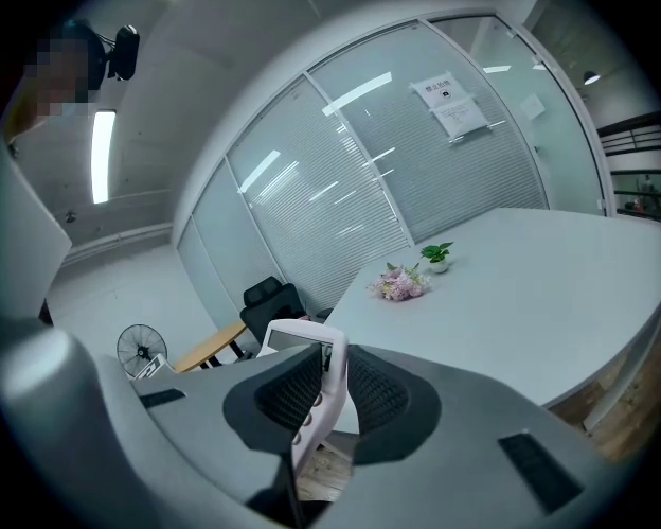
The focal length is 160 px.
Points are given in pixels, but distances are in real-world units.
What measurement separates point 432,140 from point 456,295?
1033mm

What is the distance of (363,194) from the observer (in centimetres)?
104.8

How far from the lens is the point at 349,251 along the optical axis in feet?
3.97

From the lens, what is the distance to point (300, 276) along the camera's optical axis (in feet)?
4.73

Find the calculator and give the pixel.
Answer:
[337,365]

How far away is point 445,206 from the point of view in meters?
0.88

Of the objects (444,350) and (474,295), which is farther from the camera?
(474,295)

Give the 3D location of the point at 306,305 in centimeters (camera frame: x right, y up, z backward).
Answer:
(-23.2, -40.3, -152.1)

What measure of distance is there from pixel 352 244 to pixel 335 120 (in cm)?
95.0

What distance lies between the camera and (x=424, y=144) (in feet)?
2.62

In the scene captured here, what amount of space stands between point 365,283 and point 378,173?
2.411ft

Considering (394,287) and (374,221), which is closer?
(394,287)

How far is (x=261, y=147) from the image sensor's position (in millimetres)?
1205

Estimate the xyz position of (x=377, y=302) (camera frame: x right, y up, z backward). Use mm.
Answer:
(166, -135, -543)

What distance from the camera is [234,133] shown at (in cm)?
123.8

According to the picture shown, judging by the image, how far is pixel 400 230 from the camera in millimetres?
1033

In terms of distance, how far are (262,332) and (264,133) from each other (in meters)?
1.73
